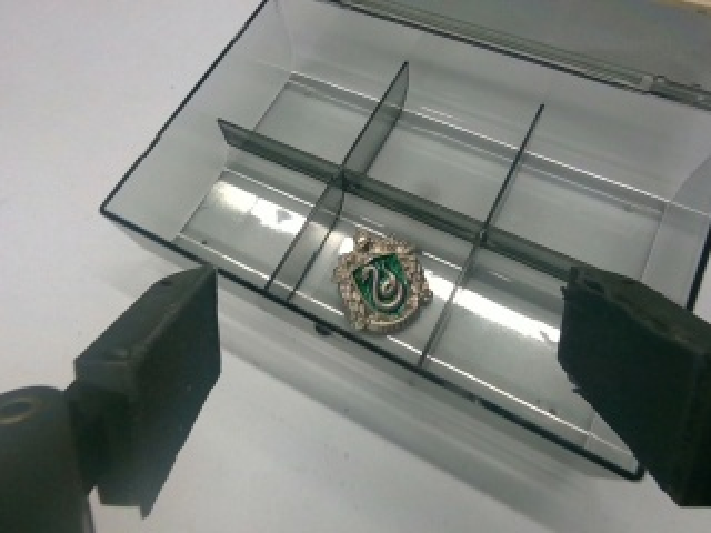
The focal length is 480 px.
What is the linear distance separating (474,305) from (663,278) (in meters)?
0.063

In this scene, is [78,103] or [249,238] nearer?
[249,238]

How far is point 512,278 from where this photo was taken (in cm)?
18.5

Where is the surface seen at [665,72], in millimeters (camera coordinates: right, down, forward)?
(110, -69, 172)

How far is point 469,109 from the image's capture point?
21.8 centimetres

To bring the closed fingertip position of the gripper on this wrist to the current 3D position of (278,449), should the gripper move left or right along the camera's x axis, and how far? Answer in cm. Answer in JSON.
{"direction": "left", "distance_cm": 3.4}

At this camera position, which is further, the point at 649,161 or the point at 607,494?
the point at 649,161

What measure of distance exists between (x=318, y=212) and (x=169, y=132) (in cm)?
6.3

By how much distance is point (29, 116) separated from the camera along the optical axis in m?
0.248

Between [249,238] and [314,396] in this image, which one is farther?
[249,238]

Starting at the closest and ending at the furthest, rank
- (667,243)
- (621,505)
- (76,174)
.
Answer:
(621,505), (667,243), (76,174)

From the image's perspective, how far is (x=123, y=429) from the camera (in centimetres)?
6.4

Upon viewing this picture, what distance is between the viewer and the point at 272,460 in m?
0.171

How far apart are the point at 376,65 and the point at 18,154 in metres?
0.184

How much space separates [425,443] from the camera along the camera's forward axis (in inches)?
6.62

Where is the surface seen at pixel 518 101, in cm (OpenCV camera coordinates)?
(7.0, -7.1, 20.7)

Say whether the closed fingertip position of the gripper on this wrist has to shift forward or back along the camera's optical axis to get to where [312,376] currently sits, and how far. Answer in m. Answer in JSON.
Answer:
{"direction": "forward", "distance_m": 0.068}

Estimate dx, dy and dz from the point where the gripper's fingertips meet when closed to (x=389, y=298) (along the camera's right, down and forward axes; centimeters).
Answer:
(0.6, 0.6, 7.0)

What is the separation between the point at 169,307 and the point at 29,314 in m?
0.168

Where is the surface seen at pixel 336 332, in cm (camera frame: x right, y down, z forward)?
(-0.6, 1.9, 14.1)

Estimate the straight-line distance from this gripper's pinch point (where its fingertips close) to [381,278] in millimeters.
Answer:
72

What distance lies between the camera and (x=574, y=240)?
191 mm

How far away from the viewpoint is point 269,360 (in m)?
0.185

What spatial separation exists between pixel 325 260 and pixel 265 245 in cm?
2.7

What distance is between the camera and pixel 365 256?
0.189 m

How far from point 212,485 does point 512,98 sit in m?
0.193

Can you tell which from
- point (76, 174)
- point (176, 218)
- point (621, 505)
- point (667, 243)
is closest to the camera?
point (621, 505)
